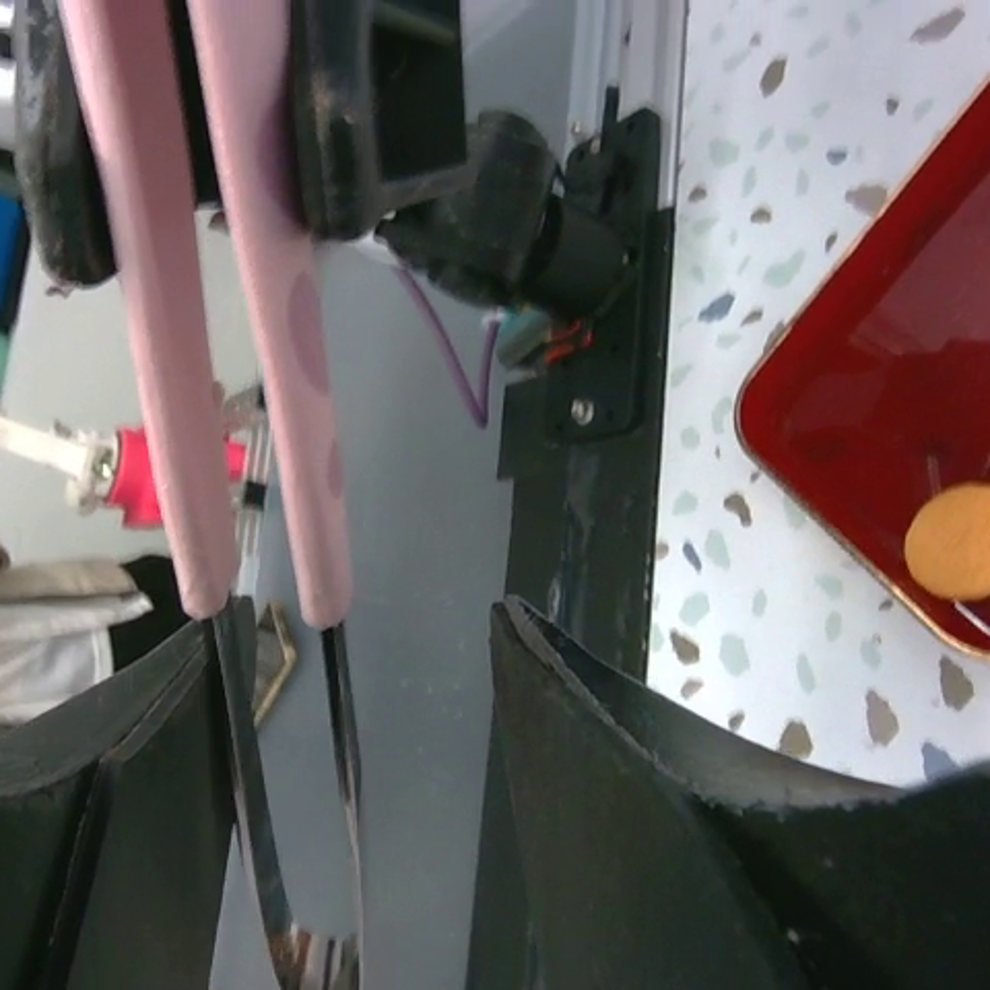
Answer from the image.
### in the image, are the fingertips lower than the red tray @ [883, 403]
Yep.

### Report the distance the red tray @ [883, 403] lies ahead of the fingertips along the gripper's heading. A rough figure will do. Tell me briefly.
About 168 millimeters, forward only.

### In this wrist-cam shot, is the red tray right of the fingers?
yep

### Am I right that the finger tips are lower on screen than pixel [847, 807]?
Nope.

